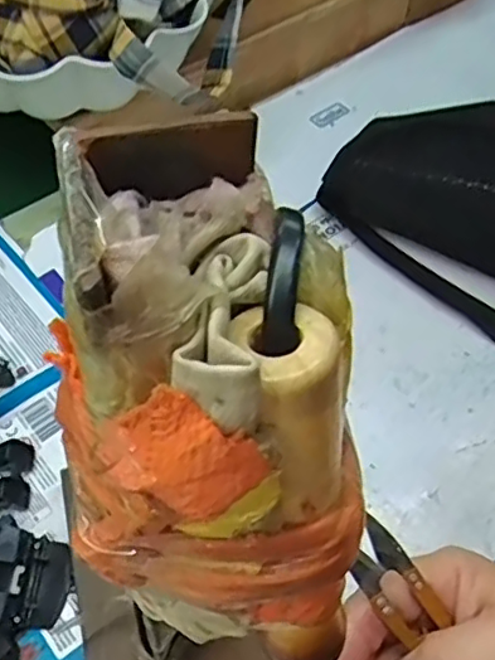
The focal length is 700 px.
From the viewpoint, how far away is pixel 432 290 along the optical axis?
46.2cm

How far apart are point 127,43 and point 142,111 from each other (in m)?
0.07

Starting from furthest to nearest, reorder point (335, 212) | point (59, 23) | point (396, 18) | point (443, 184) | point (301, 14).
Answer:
1. point (396, 18)
2. point (301, 14)
3. point (335, 212)
4. point (443, 184)
5. point (59, 23)

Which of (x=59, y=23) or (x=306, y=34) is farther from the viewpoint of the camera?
(x=306, y=34)

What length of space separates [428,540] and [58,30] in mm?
350

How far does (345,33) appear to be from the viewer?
24.20 inches

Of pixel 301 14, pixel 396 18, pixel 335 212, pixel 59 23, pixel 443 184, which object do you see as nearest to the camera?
pixel 59 23

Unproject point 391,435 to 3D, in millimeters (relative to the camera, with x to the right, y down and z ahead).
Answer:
(81, 59, 396)

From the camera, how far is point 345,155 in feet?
1.55

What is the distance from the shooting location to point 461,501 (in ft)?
1.23

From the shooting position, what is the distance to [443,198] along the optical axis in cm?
45.1

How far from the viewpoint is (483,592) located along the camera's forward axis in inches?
11.28

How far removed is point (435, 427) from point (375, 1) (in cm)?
40.0

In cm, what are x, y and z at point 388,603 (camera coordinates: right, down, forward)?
(5.6, 11.0, 28.2)

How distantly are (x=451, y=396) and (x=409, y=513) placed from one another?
8.2cm

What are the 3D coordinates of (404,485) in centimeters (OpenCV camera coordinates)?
(8.4, 8.4, 37.8)

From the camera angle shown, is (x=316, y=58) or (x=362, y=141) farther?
(x=316, y=58)

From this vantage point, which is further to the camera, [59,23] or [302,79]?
[302,79]

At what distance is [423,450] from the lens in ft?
1.29

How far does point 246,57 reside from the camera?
0.57m

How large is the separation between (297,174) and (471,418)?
26.7 centimetres

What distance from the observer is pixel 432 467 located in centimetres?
38.7

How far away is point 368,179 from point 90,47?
0.20 meters
